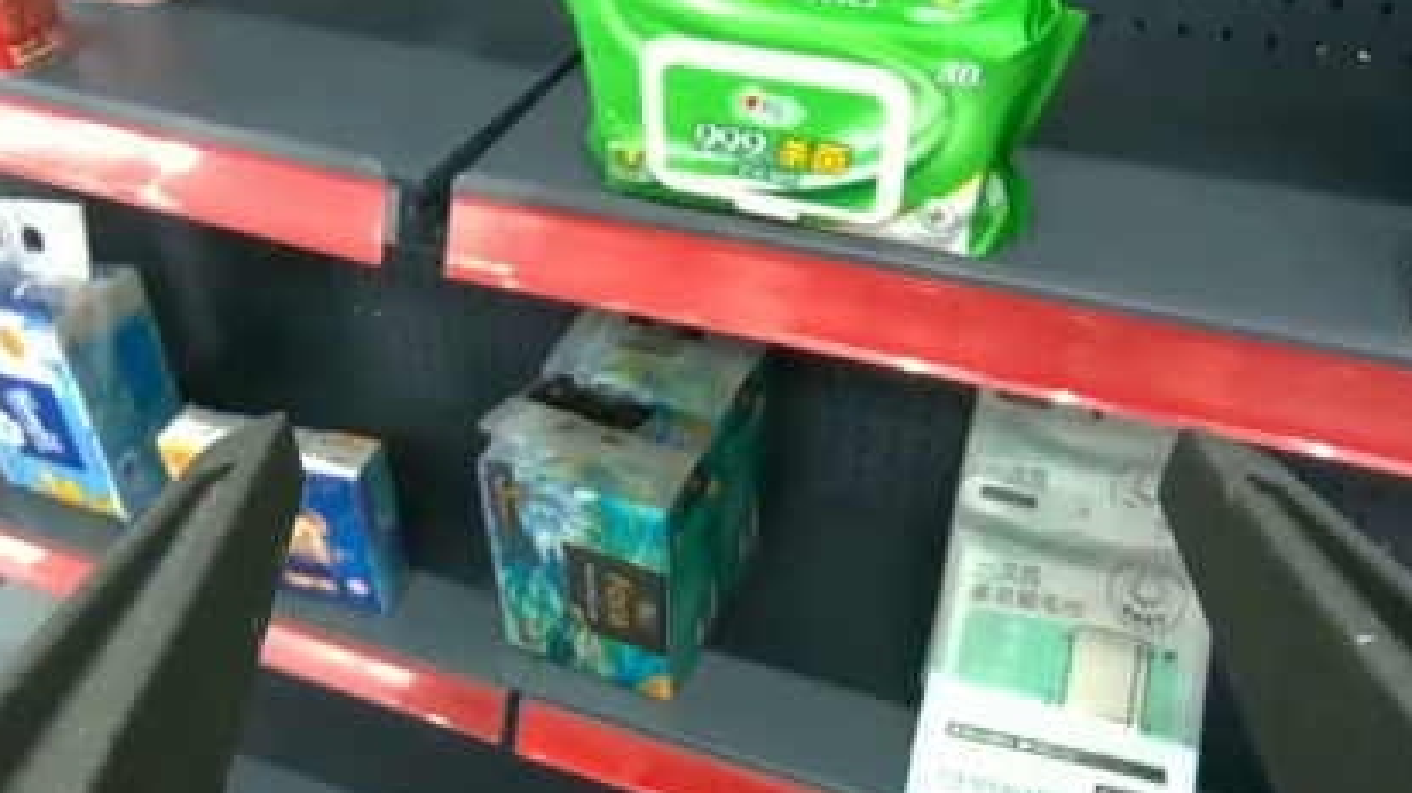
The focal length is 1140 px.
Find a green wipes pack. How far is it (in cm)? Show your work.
Position in the image: (812, 84)
Endpoints: (582, 71), (1037, 118)
Size in the image = √((1037 - 582)² + (118 - 71)²) = 457 px
Real size ≈ 19.0 cm
Distance from the camera = focal length · real size / size in the image = 1140 · 19.0 / 457 = 47.4 cm
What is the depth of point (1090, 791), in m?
0.70
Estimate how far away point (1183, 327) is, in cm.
45.6
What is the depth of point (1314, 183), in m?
0.55
